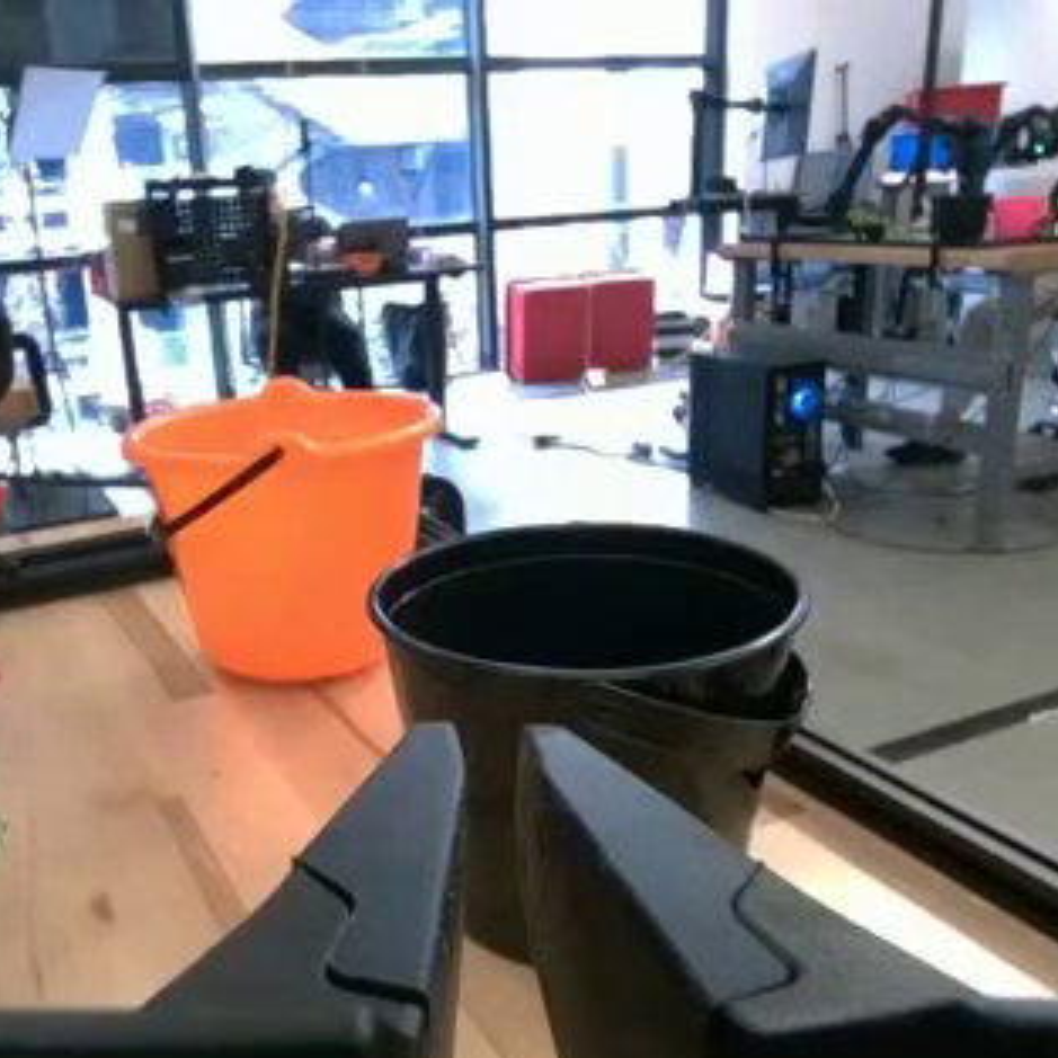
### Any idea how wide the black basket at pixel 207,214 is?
0.35 m

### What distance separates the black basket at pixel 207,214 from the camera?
3.40 m

